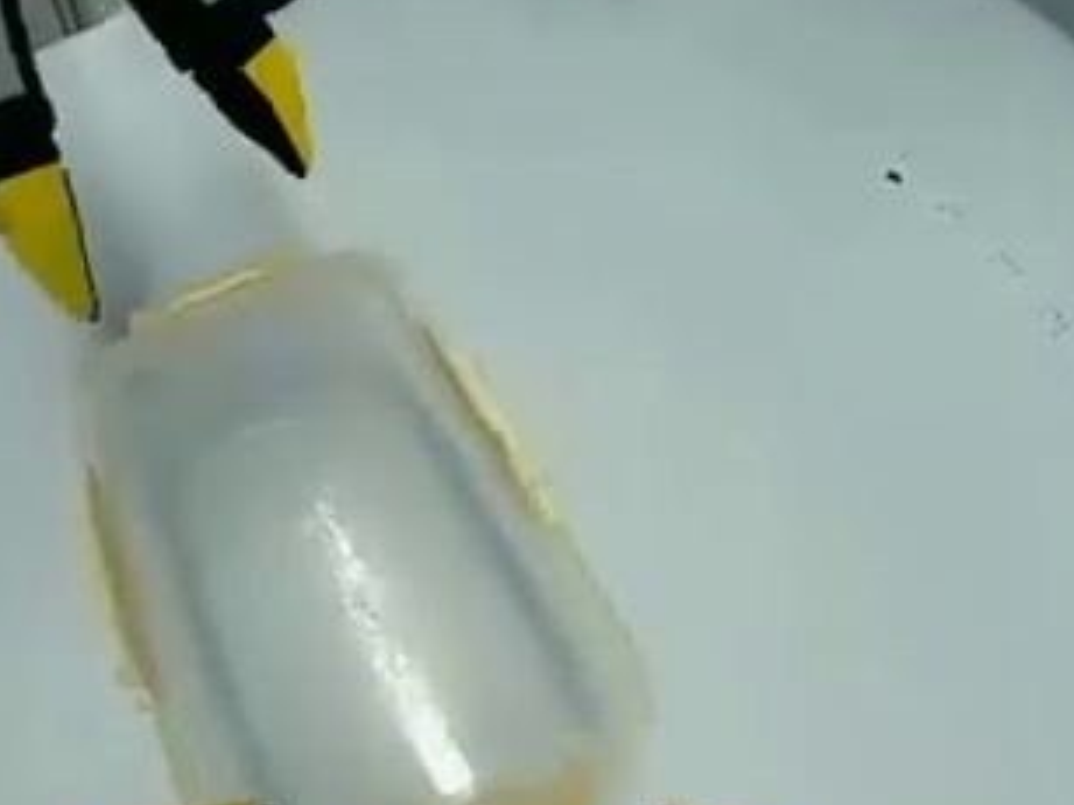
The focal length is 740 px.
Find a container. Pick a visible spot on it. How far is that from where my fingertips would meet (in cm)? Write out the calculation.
Where the fingertips would meet: at (505, 753), depth ≈ 12.8 cm
Container: at (355, 579), depth ≈ 24.9 cm
Forward = object depth - fingertip depth = 24.9 - 12.8 = 12.1 cm
Right of the fingertips ≈ -4.2 cm
Down from the fingertips ≈ -1.2 cm
Total distance = √(forward² + right² + down²) = √(12.1² + (-4.2)² + (-1.2)²) = 12.9 cm
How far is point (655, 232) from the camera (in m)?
0.328
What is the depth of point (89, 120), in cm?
42.0
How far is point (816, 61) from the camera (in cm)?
42.0
